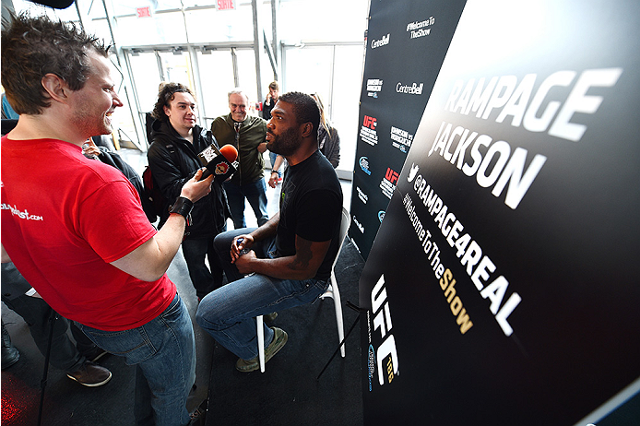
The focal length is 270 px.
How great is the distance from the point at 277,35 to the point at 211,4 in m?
1.65

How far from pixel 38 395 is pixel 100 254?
169cm

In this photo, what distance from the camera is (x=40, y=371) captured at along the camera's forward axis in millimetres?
1642

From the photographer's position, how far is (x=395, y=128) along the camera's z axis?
216 centimetres

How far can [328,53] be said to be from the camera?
495cm

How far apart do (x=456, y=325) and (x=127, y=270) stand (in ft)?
2.60

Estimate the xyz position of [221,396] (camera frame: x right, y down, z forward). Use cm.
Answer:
(-57, 106, 157)

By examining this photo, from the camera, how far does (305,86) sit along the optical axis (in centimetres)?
541

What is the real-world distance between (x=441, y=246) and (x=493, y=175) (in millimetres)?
177

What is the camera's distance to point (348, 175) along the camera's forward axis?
5.55m

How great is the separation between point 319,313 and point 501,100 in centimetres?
200

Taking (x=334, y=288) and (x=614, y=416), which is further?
(x=334, y=288)

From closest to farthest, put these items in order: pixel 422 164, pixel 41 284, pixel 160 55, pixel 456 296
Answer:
pixel 456 296, pixel 41 284, pixel 422 164, pixel 160 55

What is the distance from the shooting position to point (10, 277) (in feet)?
1.10

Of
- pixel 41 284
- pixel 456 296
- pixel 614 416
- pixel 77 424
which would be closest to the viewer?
pixel 614 416

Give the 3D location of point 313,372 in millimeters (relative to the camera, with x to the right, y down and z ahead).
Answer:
(-44, 1013, 1719)

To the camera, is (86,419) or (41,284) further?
(86,419)

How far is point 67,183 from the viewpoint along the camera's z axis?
1.59 feet

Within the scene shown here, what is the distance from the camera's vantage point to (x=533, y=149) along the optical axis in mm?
381

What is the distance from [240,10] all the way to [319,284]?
549cm

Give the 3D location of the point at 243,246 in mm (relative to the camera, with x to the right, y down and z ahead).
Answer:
(-450, 199, 1605)

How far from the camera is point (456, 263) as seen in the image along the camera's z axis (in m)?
0.50

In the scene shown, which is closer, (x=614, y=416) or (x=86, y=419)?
(x=614, y=416)
